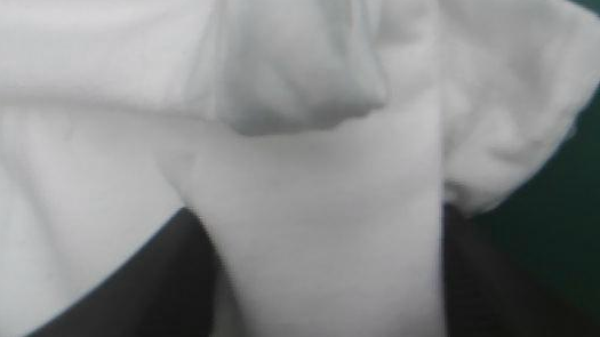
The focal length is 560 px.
Find the gripper displacement, left-right and up-down in the camera view, that aligns it with the T-shirt seen at (x=114, y=49). Answer in inches. Format: JSON Count left and down as positive.
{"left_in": 1.7, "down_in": -1.5}
From fingertips to the sleeve seen at (x=528, y=55), what's the distance, in inches? Format: JSON
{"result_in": 2.3}
How much more must the gripper move forward for its fingers to be level with the T-shirt seen at (x=114, y=49), in inches? Format: JSON
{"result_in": 0.7}
